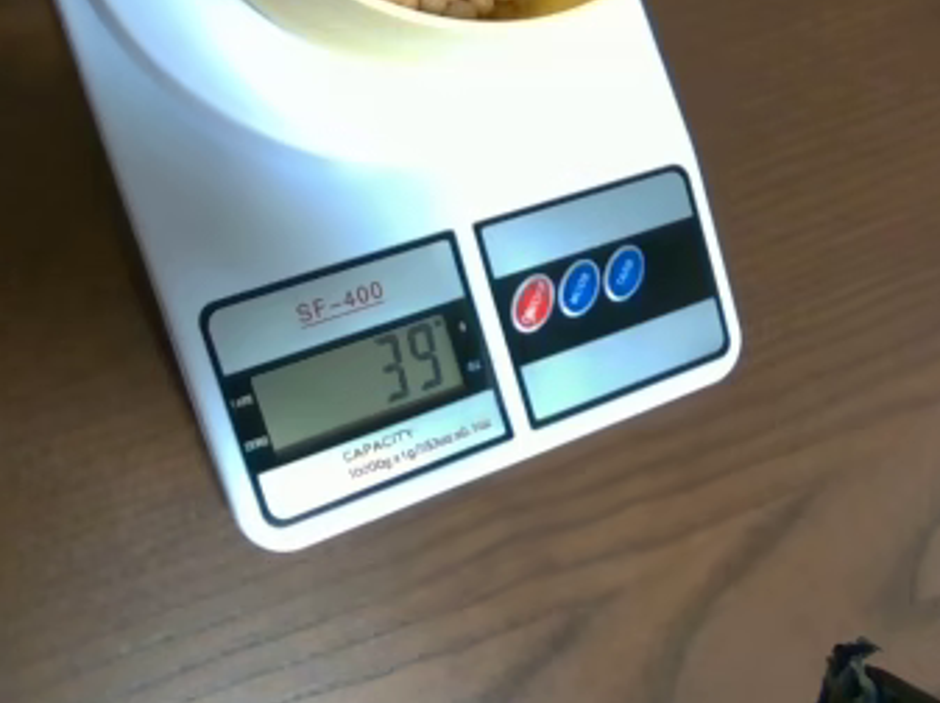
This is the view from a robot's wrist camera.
(1) Please state how far the bowl near (358, 29) has to travel left/right, up/down and forward/back, in directions relative to the camera, to get to the scale near (425, 227).
a) right by 1 inch; down by 1 inch; forward by 2 inches
b) right by 1 inch; up by 1 inch; forward by 2 inches
Solution: a)
(2) On the screen, which way vertically is the grey display from the scale near (425, 227)? Up or down?
a) down
b) up
Solution: a)
